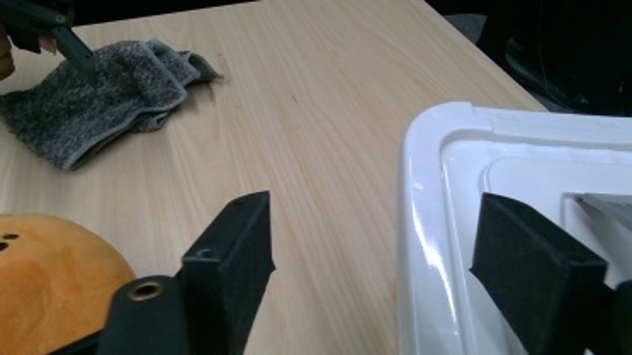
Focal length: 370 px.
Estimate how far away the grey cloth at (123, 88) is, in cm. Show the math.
True size: about 17.0 cm
Endpoints: (21, 139), (195, 54)
Size in pixels = sqrt((195 - 21)^2 + (139 - 54)^2) = 194 px
Distance = focal length * true size / size in pixels = 370 * 17.0 / 194 = 32.4 cm
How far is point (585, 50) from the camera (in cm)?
135.2
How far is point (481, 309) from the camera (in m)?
0.129
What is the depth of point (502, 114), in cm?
18.8
